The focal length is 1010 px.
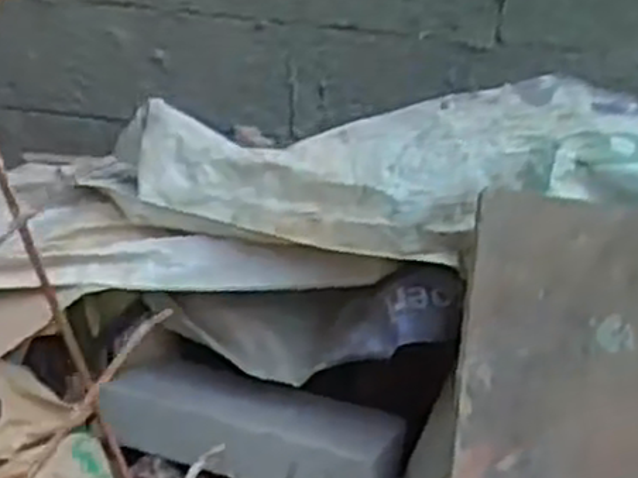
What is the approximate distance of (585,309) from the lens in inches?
39.44

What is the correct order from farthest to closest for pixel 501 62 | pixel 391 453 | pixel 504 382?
pixel 501 62 → pixel 391 453 → pixel 504 382

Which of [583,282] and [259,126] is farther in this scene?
[259,126]

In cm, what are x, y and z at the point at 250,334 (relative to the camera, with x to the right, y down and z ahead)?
(-7.9, 11.1, 117.8)

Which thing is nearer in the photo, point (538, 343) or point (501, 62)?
point (538, 343)

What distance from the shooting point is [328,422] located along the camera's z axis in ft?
3.797

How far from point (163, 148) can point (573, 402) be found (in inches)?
20.75

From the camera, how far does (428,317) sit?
3.694 ft

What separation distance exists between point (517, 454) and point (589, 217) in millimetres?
250

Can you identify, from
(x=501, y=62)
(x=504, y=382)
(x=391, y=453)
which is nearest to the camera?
(x=504, y=382)

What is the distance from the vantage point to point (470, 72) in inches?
62.04

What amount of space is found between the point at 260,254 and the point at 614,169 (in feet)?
1.277

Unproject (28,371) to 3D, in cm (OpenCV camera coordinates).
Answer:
(-30.7, 14.1, 110.0)

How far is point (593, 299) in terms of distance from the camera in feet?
3.297

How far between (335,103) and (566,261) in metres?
0.716

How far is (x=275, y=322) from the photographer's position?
1.168 m

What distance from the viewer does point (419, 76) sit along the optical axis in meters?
1.584

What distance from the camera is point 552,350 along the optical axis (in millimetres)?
999

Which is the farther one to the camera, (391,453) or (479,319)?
(391,453)

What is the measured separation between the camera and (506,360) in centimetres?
99.2

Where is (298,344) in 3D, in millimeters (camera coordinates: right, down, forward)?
(-23, 121, 1160)

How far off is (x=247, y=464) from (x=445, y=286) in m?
0.316

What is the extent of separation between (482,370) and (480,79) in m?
0.704
